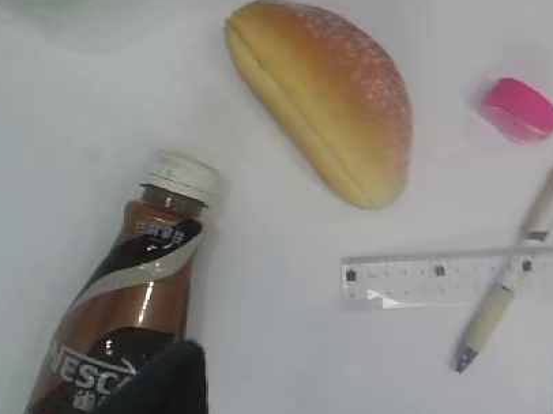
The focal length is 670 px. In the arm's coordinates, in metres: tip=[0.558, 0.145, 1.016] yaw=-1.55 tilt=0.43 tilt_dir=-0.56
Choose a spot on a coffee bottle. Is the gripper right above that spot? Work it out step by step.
Coffee bottle: pixel (128, 315)
Where the gripper would land: (265, 266)
Offset right in the picture ≈ -0.063 m
Offset up in the picture ≈ -0.016 m
Picture right, in the arm's axes = (cos(yaw), sin(yaw)) = (cos(-1.55), sin(-1.55)) = (0.021, -1.000)
Picture up, in the arm's axes = (-sin(yaw), cos(yaw)) = (1.000, 0.021)
Move = offset right * picture right + offset up * picture up = -0.063 * (0.021, -1.000) + (-0.016) * (1.000, 0.021) = (-0.017, 0.063) m
New position = tip + move = (0.558, 0.145) + (-0.017, 0.063) = (0.541, 0.208) m
Distance to move = sqrt((-0.017)^2 + 0.063^2) = 0.065 m
Lined up (within 0.02 m)? 0.065 >= 0.02, so no
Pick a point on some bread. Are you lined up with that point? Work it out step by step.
Bread: pixel (322, 76)
Where the gripper would land: (265, 266)
Offset right in the picture ≈ 0.019 m
Offset up in the picture ≈ 0.091 m
Picture right, in the arm's axes = (cos(yaw), sin(yaw)) = (cos(-1.55), sin(-1.55)) = (0.021, -1.000)
Picture up, in the arm's axes = (-sin(yaw), cos(yaw)) = (1.000, 0.021)
Move = offset right * picture right + offset up * picture up = 0.019 * (0.021, -1.000) + 0.091 * (1.000, 0.021) = (0.091, -0.017) m
New position = tip + move = (0.558, 0.145) + (0.091, -0.017) = (0.649, 0.128) m
Distance to move = sqrt(0.091^2 + (-0.017)^2) = 0.093 m
Lined up (within 0.02 m)? 0.093 >= 0.02, so no
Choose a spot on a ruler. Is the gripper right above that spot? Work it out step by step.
Ruler: pixel (540, 271)
Where the gripper would land: (265, 266)
Offset right in the picture ≈ 0.157 m
Offset up in the picture ≈ -0.004 m
Picture right, in the arm's axes = (cos(yaw), sin(yaw)) = (cos(-1.55), sin(-1.55)) = (0.021, -1.000)
Picture up, in the arm's axes = (-sin(yaw), cos(yaw)) = (1.000, 0.021)
Move = offset right * picture right + offset up * picture up = 0.157 * (0.021, -1.000) + (-0.004) * (1.000, 0.021) = (-0.001, -0.157) m
New position = tip + move = (0.558, 0.145) + (-0.001, -0.157) = (0.557, -0.012) m
Distance to move = sqrt((-0.001)^2 + (-0.157)^2) = 0.157 m
Lined up (within 0.02 m)? 0.157 >= 0.02, so no
